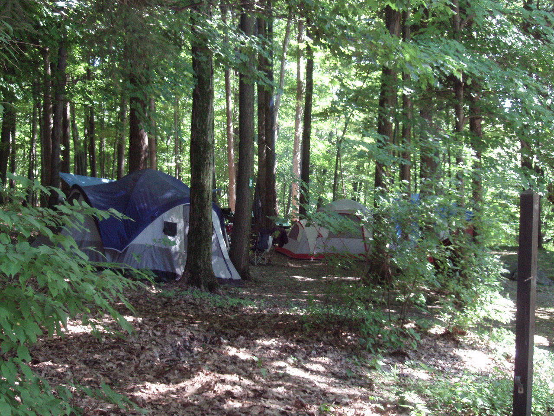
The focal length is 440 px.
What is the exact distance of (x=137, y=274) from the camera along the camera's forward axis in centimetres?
668

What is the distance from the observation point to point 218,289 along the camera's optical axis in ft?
23.6

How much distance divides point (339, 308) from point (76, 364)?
3.24 m

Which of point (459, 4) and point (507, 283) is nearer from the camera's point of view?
point (459, 4)

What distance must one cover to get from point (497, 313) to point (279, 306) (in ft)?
10.3

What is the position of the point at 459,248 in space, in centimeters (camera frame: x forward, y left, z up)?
(567, -236, -52)

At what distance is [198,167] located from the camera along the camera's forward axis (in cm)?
690

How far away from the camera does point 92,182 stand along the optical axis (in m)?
13.4

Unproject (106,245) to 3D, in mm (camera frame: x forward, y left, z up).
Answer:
(7711, 2997, -665)

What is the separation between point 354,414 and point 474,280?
2.93 meters

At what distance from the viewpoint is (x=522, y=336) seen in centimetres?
253

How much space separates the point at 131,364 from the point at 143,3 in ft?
14.0

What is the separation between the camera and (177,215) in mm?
8375

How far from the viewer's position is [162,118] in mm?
10008

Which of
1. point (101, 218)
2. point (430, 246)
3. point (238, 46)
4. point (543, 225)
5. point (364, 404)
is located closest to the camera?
point (101, 218)

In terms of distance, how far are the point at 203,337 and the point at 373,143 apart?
3.78 m

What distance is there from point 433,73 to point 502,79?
1600 millimetres

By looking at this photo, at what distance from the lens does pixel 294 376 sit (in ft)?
14.1

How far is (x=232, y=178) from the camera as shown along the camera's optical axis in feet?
57.7

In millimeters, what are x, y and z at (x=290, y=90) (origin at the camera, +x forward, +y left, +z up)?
(17078, -530, 4568)

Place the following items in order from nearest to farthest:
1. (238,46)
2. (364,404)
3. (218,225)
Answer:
1. (364,404)
2. (238,46)
3. (218,225)

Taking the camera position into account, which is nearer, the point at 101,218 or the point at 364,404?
the point at 101,218

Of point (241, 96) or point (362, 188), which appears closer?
point (241, 96)
